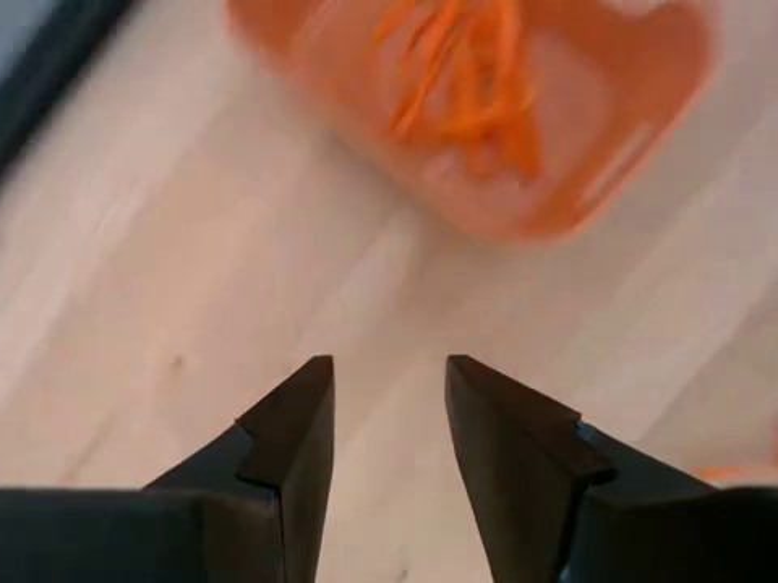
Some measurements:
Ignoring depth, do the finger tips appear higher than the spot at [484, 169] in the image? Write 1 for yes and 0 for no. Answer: 0.
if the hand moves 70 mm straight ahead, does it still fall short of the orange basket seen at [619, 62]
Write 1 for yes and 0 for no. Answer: 1
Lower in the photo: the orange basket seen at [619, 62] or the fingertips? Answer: The fingertips are lower in the photo.
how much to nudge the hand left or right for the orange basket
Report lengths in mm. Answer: Approximately 98 mm to the right.
